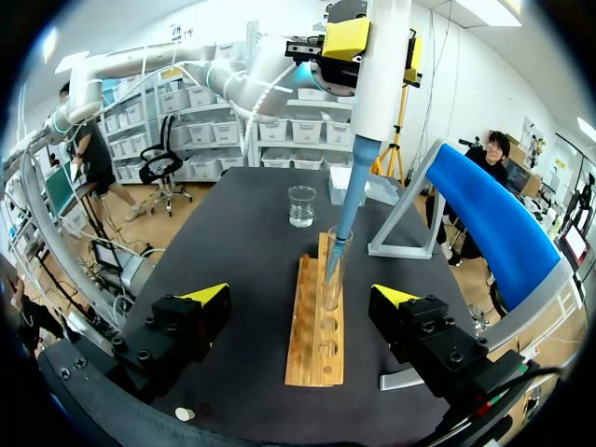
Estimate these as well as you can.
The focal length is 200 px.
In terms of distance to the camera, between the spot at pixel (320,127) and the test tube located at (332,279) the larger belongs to the spot at pixel (320,127).
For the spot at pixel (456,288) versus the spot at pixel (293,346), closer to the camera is the spot at pixel (293,346).
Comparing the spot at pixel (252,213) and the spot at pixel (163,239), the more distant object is the spot at pixel (163,239).
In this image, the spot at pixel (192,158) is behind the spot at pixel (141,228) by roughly 467 mm.
